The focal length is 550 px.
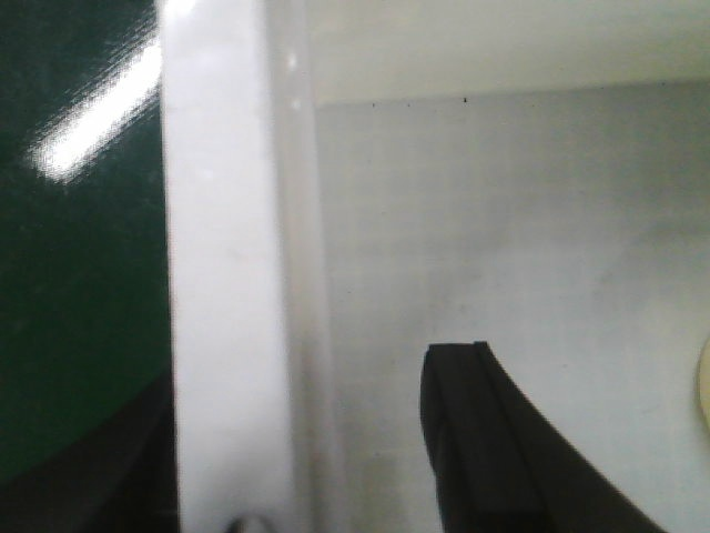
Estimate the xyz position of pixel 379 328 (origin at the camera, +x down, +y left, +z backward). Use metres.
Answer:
(0.043, -0.020, -0.275)

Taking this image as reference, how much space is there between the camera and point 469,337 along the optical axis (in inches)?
10.97

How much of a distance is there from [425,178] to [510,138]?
0.05m

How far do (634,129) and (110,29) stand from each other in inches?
11.44

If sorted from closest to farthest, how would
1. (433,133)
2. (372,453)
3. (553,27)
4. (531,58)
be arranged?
(553,27), (531,58), (372,453), (433,133)

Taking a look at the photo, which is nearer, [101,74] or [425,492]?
[425,492]

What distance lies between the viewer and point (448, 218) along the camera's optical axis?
0.943 feet

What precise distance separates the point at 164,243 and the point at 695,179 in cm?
28.4

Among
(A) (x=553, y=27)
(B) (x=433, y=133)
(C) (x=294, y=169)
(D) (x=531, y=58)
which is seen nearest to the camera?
(C) (x=294, y=169)

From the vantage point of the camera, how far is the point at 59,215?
0.970ft

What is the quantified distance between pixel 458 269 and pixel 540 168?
2.77 inches

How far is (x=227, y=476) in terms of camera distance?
0.07m

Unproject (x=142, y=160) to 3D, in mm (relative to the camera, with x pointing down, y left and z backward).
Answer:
(-44, 106, -298)

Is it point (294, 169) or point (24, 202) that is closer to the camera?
point (294, 169)

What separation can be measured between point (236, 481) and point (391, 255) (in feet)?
0.70

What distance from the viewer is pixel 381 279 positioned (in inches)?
10.99

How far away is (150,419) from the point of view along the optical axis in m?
0.09

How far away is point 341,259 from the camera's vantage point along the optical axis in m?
0.28

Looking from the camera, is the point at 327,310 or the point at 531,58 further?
the point at 327,310

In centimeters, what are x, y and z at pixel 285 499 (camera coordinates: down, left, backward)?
(3.3, 0.7, -7.2)

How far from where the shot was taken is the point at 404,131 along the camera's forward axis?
0.934 feet

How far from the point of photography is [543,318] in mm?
284

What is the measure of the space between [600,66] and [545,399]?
0.17 meters
